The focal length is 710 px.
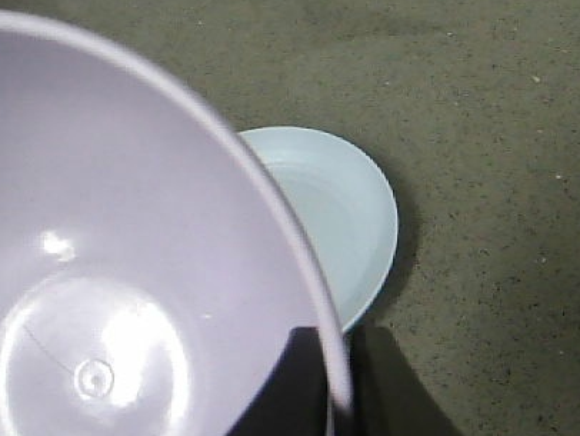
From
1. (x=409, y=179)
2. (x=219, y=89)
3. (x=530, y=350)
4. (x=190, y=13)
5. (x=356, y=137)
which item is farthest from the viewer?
(x=190, y=13)

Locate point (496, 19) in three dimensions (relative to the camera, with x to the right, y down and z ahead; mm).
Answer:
(194, -187, 650)

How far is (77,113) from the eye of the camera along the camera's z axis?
0.148 meters

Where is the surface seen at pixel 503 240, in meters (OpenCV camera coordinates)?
(0.154, 0.017, 0.503)

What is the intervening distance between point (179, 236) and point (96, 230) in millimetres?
22

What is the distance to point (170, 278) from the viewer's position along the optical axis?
0.166m

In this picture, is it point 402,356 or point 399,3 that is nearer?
point 402,356

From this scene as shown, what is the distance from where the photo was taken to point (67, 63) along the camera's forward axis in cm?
13.4

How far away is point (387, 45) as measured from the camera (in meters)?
0.667

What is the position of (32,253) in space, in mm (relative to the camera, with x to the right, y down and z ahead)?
(-61, 8, 173)

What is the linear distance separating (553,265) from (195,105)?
41.1cm

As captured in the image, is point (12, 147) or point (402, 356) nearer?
point (402, 356)

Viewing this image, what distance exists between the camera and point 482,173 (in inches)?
21.41

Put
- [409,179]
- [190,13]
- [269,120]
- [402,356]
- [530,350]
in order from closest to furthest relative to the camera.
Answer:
[402,356] → [530,350] → [409,179] → [269,120] → [190,13]

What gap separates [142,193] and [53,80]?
31 millimetres

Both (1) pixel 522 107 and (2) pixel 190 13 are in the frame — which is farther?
(2) pixel 190 13

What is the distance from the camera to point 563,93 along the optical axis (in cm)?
57.3

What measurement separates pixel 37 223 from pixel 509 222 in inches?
15.96

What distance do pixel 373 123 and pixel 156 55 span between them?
0.265 meters

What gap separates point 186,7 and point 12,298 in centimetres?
66.4

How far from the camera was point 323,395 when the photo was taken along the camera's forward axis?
0.095m

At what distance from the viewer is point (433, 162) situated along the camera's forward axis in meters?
0.563

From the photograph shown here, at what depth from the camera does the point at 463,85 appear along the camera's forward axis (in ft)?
1.997
